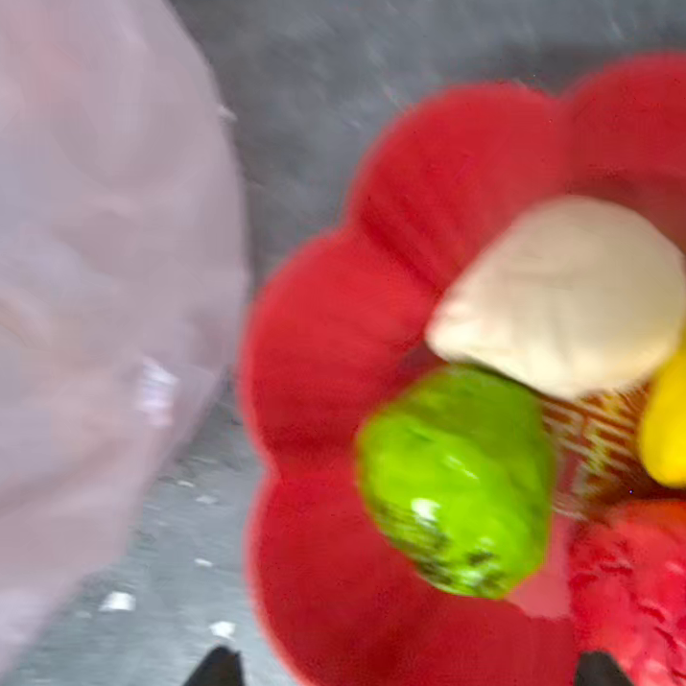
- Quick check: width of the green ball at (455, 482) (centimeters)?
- 6.3 cm
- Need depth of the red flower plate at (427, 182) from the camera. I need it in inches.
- 9.8 in
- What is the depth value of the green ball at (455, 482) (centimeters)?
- 19.9 cm
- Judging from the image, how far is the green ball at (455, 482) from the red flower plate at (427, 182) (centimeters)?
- 10.8 cm
